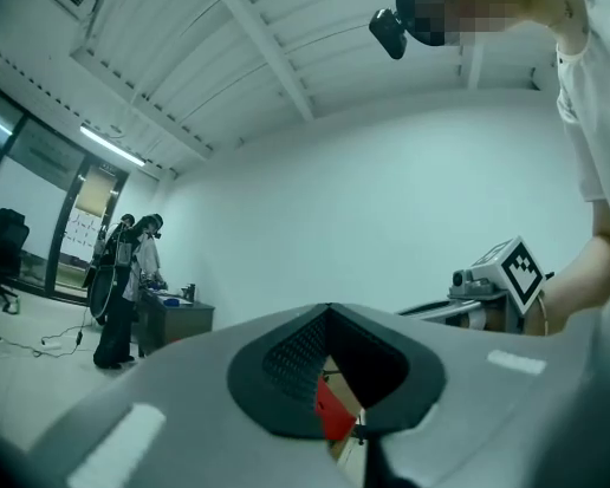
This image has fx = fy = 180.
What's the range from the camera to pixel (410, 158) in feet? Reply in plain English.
It's 3.6 ft away.

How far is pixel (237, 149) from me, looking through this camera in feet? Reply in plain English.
Maybe 7.1 ft.

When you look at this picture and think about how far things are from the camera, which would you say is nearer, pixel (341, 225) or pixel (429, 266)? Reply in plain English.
Pixel (429, 266) sits closer.

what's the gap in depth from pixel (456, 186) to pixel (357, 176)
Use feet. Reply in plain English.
Pixel (357, 176) is farther by 1.2 ft.

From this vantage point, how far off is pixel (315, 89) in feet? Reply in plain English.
4.7 ft or so.

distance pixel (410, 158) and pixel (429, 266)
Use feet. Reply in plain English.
Just about 2.6 ft.

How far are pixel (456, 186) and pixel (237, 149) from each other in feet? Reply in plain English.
About 8.2 ft.

